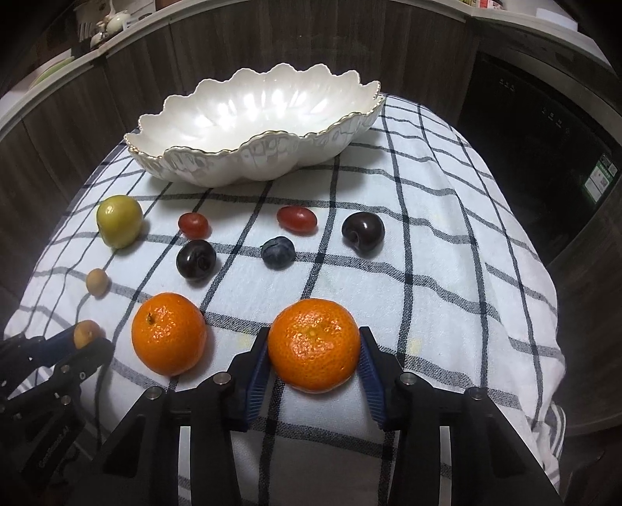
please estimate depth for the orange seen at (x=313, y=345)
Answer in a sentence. The depth of the orange seen at (x=313, y=345) is 3.6in.
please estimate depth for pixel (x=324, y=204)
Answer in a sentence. The depth of pixel (x=324, y=204) is 7.4in.
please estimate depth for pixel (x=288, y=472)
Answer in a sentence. The depth of pixel (x=288, y=472) is 3.5in.
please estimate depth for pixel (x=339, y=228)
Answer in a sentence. The depth of pixel (x=339, y=228) is 6.8in.
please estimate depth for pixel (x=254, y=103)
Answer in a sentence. The depth of pixel (x=254, y=103) is 11.3in.
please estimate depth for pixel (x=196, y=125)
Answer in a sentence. The depth of pixel (x=196, y=125) is 10.2in.
